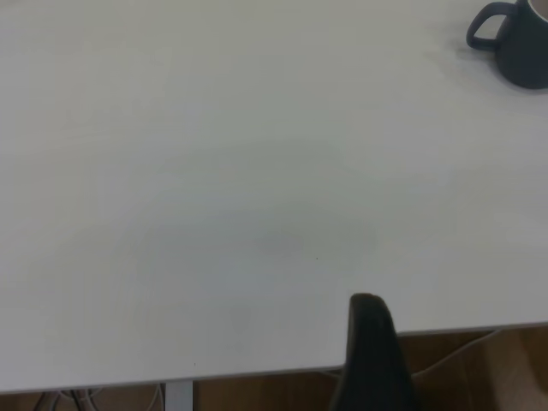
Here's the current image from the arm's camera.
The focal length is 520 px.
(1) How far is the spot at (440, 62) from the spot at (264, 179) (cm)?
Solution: ~23.7 centimetres.
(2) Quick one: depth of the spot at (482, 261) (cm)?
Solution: ~48.5 centimetres.
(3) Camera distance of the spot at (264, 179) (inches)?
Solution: ~20.5 inches.
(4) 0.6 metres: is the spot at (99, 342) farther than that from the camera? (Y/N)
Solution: N.
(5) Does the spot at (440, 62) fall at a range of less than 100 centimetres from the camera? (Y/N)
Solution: Y.
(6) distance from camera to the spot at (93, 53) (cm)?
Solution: ~58.6 centimetres.
